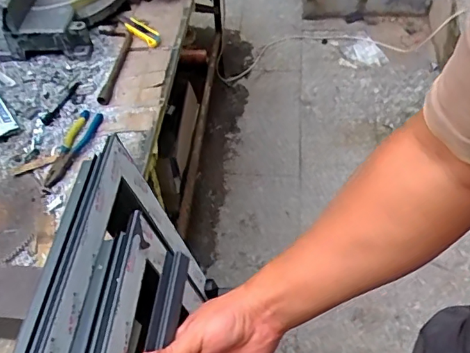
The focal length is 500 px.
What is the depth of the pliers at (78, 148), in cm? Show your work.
Edges: (102, 113), (45, 187)
Actual size across the view ~ 18.5 cm
Size in pixels = sqrt((102 - 45)**2 + (187 - 113)**2) = 93 px
Depth = focal length * actual size / size in pixels = 500 * 18.5 / 93 = 99.5 cm
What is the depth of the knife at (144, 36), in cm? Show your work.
Edges: (128, 20), (159, 44)
Actual size across the view ~ 9.7 cm
Size in pixels = sqrt((159 - 128)**2 + (44 - 20)**2) = 39 px
Depth = focal length * actual size / size in pixels = 500 * 9.7 / 39 = 124.4 cm
